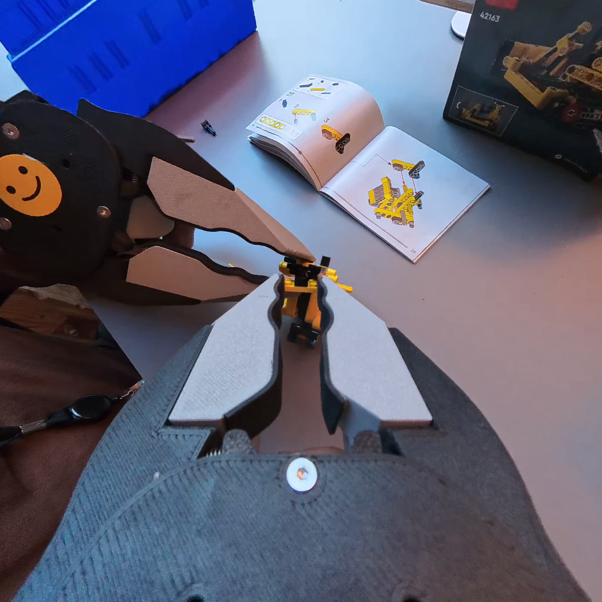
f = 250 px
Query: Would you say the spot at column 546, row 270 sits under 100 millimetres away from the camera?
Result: no
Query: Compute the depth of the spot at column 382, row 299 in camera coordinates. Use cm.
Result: 21.9 centimetres
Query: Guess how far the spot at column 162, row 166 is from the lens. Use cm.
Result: 12.6 centimetres
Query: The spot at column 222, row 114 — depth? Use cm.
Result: 31.8 centimetres
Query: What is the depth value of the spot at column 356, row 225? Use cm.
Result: 24.4 centimetres
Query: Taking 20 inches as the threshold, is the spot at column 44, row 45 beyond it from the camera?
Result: no
